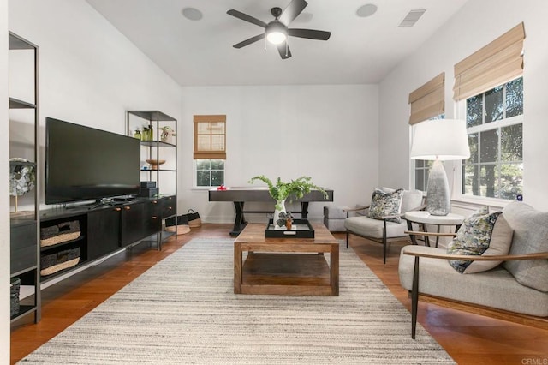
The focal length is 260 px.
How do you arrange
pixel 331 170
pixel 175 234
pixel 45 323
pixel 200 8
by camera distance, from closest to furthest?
pixel 45 323, pixel 200 8, pixel 175 234, pixel 331 170

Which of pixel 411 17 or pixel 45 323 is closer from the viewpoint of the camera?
pixel 45 323

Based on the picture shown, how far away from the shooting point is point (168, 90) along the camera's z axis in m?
4.96

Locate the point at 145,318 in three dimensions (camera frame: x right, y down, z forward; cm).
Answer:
(-92, 97, 185)

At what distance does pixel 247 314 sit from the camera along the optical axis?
6.21 feet

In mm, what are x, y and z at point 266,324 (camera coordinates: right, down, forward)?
(-50, 969, 1774)

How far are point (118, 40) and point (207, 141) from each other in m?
2.46

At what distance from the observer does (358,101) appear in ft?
17.9

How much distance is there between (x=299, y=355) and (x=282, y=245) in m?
0.82

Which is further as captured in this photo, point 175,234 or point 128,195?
point 175,234

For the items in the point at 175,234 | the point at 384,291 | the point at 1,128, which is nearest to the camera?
the point at 1,128

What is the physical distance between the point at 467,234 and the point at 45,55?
371 centimetres

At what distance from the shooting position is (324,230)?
2.68 meters

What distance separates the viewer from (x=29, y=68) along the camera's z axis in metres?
2.19

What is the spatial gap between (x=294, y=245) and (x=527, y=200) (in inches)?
79.2

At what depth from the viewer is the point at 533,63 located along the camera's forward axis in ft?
6.97

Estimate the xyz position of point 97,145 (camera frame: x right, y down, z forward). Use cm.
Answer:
(-182, -38, 267)

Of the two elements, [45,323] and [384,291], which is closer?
[45,323]

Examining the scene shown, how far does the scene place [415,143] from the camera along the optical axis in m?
2.61

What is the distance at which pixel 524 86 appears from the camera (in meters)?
2.22

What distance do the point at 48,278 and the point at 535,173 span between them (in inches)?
154

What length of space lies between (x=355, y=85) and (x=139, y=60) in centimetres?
406

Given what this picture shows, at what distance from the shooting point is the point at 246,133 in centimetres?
556
